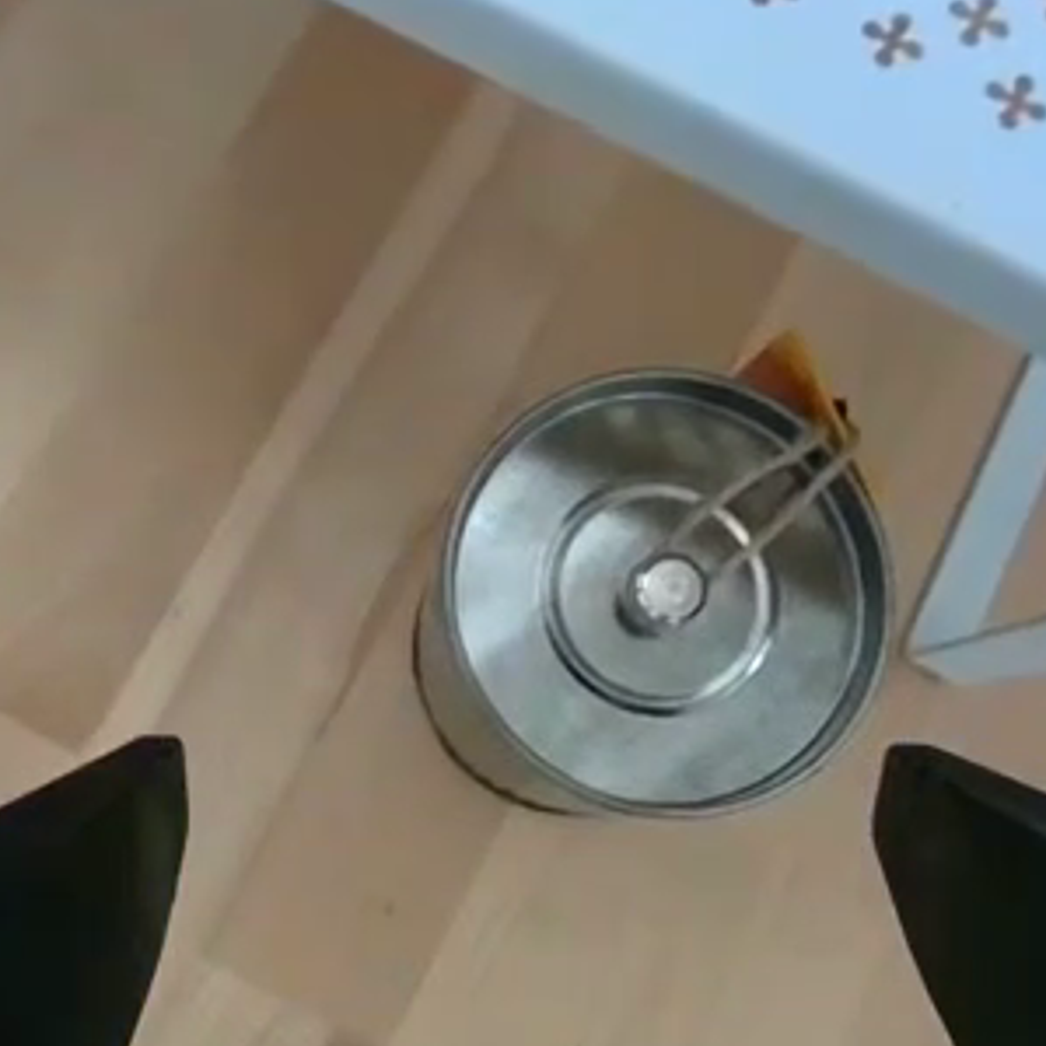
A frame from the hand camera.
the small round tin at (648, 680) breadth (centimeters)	8.1
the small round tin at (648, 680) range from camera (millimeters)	193
